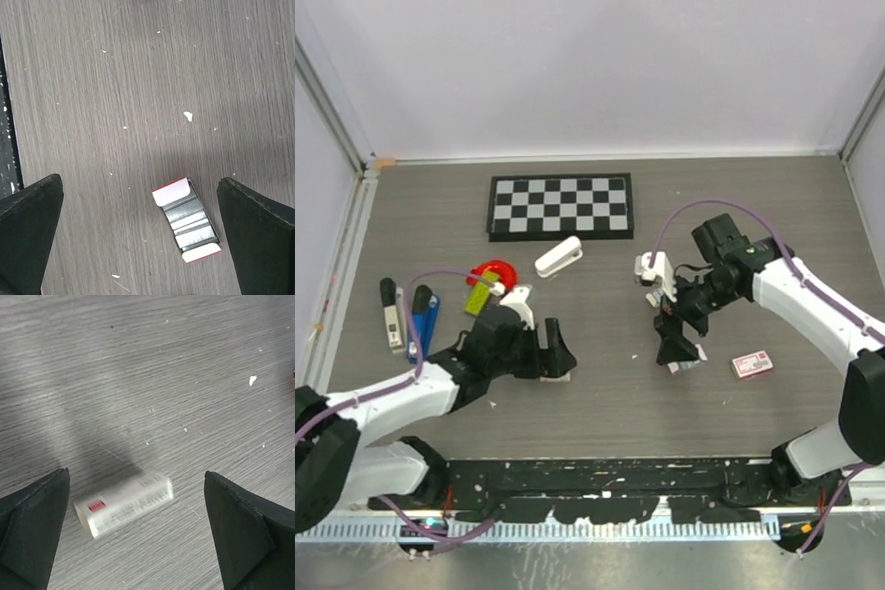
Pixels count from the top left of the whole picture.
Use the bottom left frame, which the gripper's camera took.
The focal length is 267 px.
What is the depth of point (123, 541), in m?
0.19
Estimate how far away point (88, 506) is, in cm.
16.3
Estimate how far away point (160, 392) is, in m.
0.19
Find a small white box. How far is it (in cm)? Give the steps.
Location: (124, 503)
Edges: (79, 522), (169, 479)
Size in pixels = sqrt((169 - 79)^2 + (522 - 479)^2) = 100 px
Physical size: about 6.3 cm
Depth = focal length * physical size / size in pixels = 267 * 6.3 / 100 = 16.8 cm
